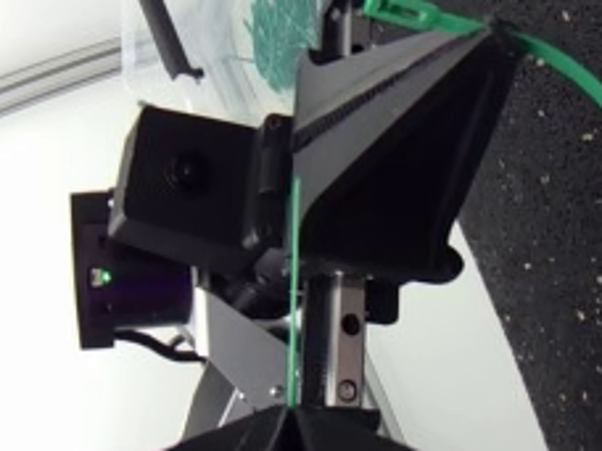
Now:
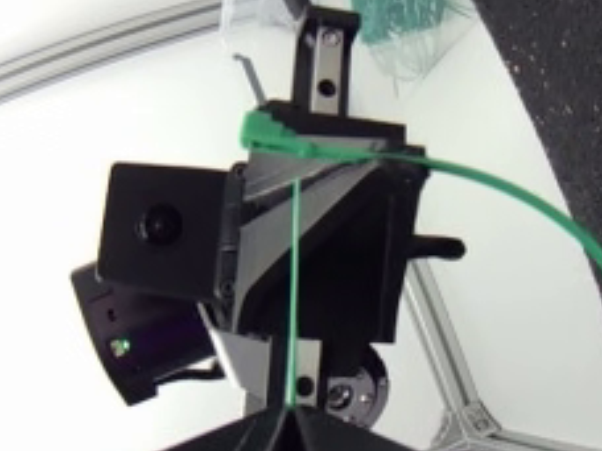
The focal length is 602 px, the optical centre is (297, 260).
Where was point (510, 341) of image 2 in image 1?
[432, 393]
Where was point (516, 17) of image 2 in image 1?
hidden
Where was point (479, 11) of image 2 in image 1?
hidden
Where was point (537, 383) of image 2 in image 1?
[460, 437]
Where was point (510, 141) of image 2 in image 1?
hidden
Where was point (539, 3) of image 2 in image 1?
hidden
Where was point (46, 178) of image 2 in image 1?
out of view
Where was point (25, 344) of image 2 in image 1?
out of view
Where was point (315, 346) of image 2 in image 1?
out of view
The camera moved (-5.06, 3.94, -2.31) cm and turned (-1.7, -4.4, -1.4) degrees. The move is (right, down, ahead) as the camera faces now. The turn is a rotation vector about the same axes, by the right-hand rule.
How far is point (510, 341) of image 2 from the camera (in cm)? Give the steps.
In image 1: (432, 393)
Lens distortion: too large to triangulate
Depth ≈ 65.6 cm
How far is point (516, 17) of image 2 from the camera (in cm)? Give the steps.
In image 1: hidden, so can't triangulate
Depth ≈ 42.9 cm
